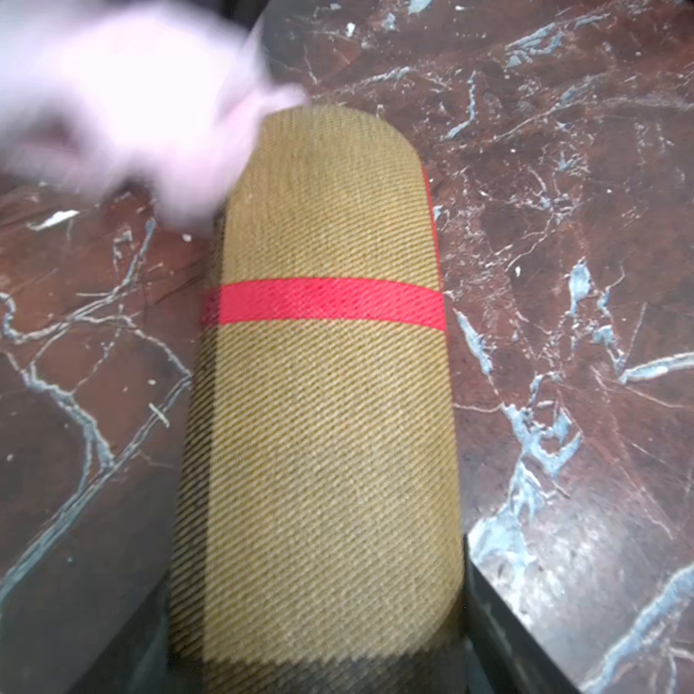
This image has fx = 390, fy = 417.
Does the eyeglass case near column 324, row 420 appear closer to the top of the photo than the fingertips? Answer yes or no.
Yes.

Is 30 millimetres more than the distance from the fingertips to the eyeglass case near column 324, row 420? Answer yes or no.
No.

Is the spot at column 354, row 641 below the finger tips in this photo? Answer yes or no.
Yes.

